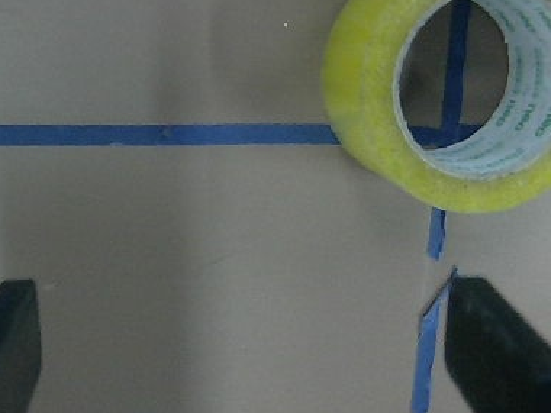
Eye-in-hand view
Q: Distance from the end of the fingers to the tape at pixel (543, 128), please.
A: The distance from the fingertips to the tape at pixel (543, 128) is 20.5 cm.
